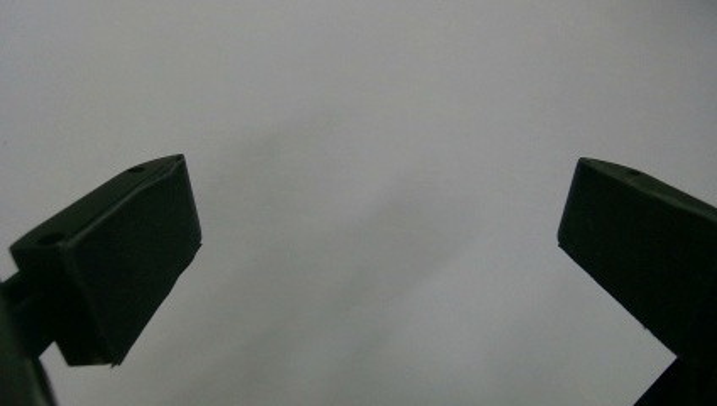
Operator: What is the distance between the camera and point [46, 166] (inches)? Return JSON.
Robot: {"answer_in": 7.0}
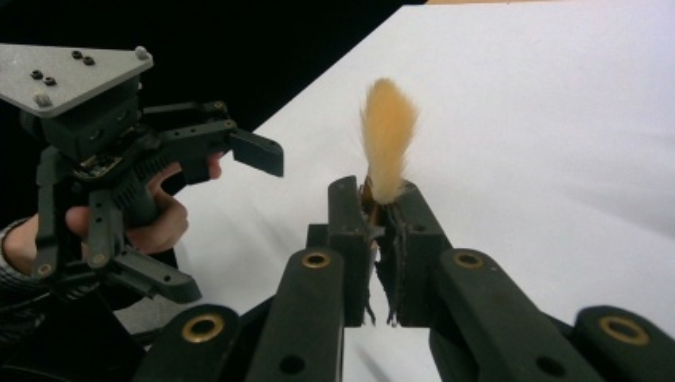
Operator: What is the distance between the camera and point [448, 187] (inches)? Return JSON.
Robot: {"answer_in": 11.0}
